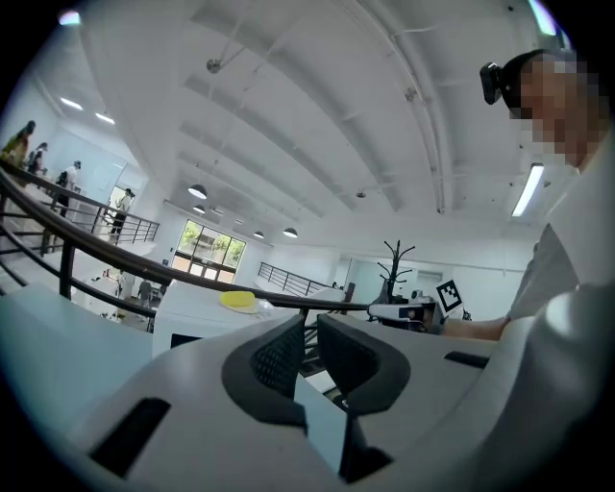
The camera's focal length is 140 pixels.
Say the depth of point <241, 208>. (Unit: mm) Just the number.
6417
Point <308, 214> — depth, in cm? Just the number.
592.0
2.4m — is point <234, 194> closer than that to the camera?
No.
